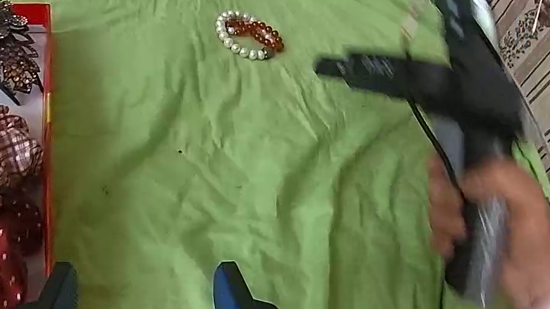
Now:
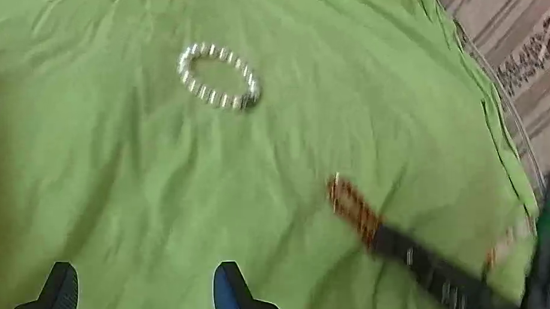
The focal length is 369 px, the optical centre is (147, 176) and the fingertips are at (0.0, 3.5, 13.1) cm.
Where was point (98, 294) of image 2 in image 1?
[174, 175]
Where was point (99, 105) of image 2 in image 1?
[164, 54]
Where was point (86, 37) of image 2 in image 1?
[149, 9]
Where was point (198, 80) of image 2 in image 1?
[238, 41]
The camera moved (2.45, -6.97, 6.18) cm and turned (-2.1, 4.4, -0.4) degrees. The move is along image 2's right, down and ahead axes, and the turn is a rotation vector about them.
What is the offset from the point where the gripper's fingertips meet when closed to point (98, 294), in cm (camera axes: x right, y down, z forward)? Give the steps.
Same point in image 1: (174, 175)
Lens distortion: small
Corrected for the turn = (174, 175) rotated by (2.1, -4.4, 0.4) degrees = (146, 162)
Parallax in y = 162 - 294 = -132 px
Pixels from centre = 162 - 176 = -14 px
Depth = (focal length * move down - pixels from centre * move ahead) / parallax = (369 * (-6.97) - (-14) * 6.18) / (-132) = (-2571.93 - (-86.52)) / (-132) = -2485.41 / (-132) = 18.8 cm
Right of the camera ≈ -2.6 cm
Down from the camera ≈ 6.3 cm
Offset = (right, down, depth) - fingertips = (-2.6, 6.3, 18.8) - (0.0, 3.5, 13.1) = (-2.6, 2.8, 5.7) cm
Between the fingers? no
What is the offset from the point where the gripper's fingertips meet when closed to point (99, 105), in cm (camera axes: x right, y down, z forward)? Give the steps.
Same point in image 1: (164, 54)
Lens distortion: too large to triangulate
Estimated depth ≈ 23.8 cm
Right of the camera = (x - centre x) * depth / focal length = (99 - 147) * 23.8 / 369 = -3.1 cm
Down from the camera = (y - centre y) * depth / focal length = (105 - 176) * 23.8 / 369 = -4.6 cm
Offset = (right, down, depth) - fingertips = (-3.1, -4.6, 23.8) - (0.0, 3.5, 13.1) = (-3.1, -8.1, 10.7) cm
Between the fingers? no
